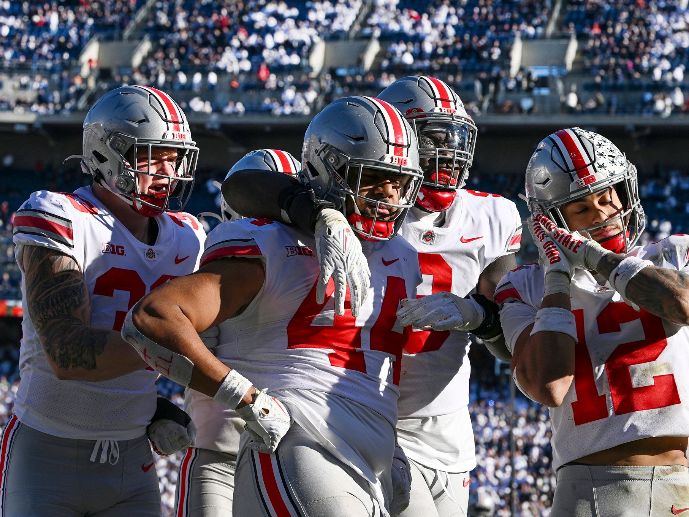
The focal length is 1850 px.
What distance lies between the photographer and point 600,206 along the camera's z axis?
24.4 feet

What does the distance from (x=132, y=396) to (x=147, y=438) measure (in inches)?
15.8

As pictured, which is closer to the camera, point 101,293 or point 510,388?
point 101,293

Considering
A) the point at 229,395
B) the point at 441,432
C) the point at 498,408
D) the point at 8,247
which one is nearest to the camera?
the point at 229,395

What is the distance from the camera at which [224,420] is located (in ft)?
27.0

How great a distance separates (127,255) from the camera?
7.80 metres

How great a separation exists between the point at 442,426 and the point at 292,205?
1.96 metres

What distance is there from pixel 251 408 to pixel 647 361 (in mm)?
1929

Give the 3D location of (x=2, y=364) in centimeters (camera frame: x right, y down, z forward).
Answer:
(-826, 256, 4471)

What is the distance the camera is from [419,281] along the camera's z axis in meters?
6.97

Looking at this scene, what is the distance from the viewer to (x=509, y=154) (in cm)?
5322

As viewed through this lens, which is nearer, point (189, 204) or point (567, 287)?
point (567, 287)

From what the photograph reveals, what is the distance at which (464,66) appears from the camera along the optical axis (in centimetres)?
5226

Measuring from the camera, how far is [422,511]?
706 cm

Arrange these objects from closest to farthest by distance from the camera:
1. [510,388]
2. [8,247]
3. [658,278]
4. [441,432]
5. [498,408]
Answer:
[658,278], [441,432], [510,388], [498,408], [8,247]

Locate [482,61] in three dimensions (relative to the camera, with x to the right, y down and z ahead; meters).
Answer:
(3.96, -5.63, 52.85)

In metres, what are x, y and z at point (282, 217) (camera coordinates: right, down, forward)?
(-0.22, -0.15, 6.57)

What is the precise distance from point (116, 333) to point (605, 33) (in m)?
48.0

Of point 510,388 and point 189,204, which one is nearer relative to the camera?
point 510,388

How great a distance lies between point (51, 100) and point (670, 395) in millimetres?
50223

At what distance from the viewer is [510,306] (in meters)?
7.39

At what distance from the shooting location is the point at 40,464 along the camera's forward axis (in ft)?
24.0

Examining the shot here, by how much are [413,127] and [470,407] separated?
28.0 meters
